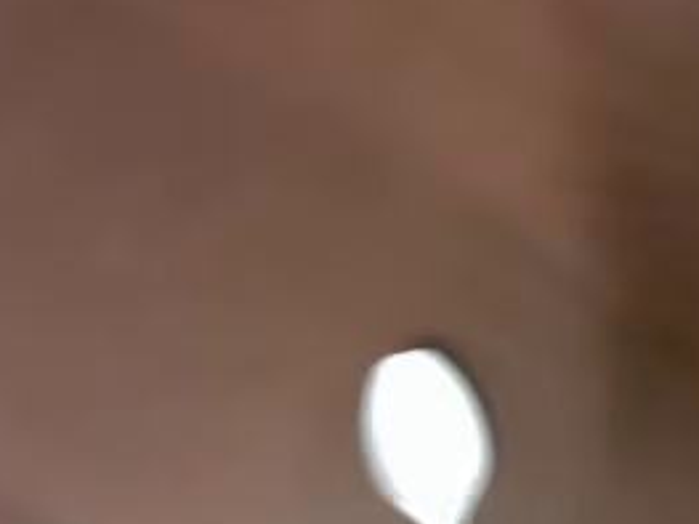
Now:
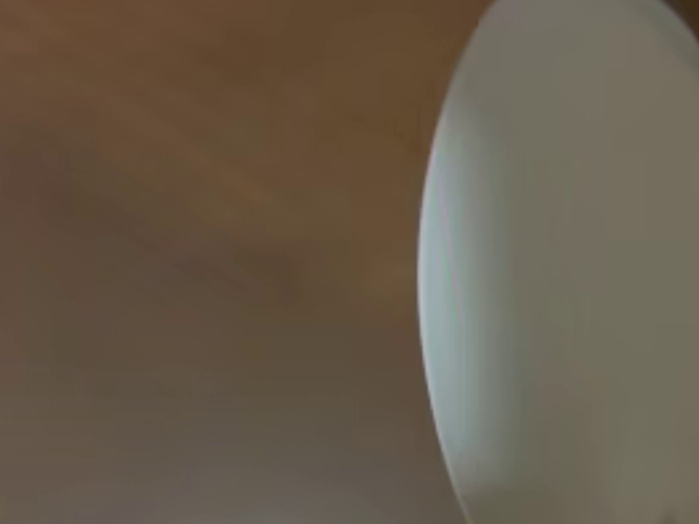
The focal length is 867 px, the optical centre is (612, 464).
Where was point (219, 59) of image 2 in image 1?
[670, 186]
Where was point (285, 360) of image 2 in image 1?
[674, 418]
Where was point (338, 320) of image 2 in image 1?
out of view
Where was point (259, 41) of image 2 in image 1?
out of view
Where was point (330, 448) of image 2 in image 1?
[694, 493]
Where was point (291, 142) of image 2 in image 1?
out of view
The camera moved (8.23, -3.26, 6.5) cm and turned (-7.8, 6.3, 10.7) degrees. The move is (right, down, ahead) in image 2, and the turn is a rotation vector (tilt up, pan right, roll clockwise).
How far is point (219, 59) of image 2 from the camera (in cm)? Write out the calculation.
Match in image 1: (670, 186)
Lens distortion: small
With the camera's turn undone = (670, 186) rotated by (7.8, -6.3, -10.7) degrees = (508, 52)
Parallax in x = 508 - 219 = 289 px
Pixels from centre = 508 - 612 = -104 px
Depth = (focal length × move right - pixels from centre × move ahead) / parallax = (867 × 8.23 - (-104) × 6.5) / 289 = (7135.41 - (-676)) / 289 = 7811.41 / 289 = 27.0 cm
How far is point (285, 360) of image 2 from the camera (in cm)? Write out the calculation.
Match in image 1: (674, 418)
Lens distortion: small
With the camera's turn undone = (674, 418) rotated by (7.8, -6.3, -10.7) degrees = (558, 297)
Parallax in x = 558 - 285 = 273 px
Pixels from centre = 558 - 612 = -54 px
Depth = (focal length × move right - pixels from centre × move ahead) / parallax = (867 × 8.23 - (-54) × 6.5) / 273 = (7135.41 - (-351)) / 273 = 7486.41 / 273 = 27.4 cm
